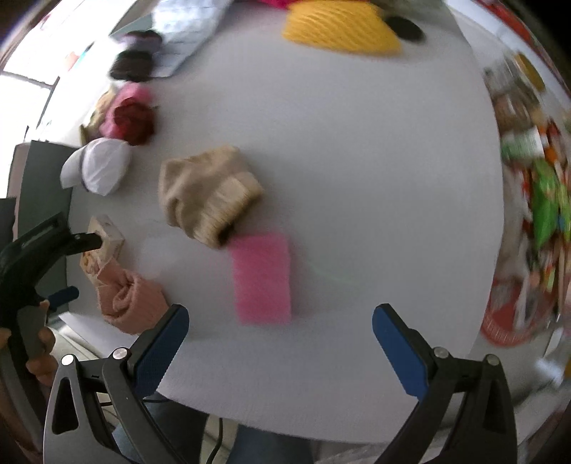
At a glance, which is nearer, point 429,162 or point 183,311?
point 183,311

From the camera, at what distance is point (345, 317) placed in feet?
0.56

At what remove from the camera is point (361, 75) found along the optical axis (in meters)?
0.15

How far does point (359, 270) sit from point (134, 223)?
224mm

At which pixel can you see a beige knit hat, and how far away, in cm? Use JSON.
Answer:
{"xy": [211, 192], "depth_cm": 16.1}

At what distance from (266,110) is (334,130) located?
2.42 inches

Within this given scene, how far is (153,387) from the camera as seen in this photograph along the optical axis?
0.199ft

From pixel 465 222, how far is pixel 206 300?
0.828 ft

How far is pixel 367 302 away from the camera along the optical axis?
0.17 meters

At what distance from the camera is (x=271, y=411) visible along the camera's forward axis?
0.628ft

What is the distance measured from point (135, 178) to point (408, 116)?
278 millimetres

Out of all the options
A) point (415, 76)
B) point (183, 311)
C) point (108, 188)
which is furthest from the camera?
point (108, 188)

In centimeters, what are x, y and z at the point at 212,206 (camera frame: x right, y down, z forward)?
(-5.2, -2.8, 16.2)

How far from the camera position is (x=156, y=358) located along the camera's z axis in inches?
2.69

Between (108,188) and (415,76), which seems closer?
(415,76)

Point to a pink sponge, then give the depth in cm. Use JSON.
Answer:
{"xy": [262, 278], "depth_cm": 16.7}

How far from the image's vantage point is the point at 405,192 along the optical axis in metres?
0.16

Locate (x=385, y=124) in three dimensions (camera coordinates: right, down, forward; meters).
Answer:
(0.090, -0.102, 0.153)

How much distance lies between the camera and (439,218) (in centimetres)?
15.3
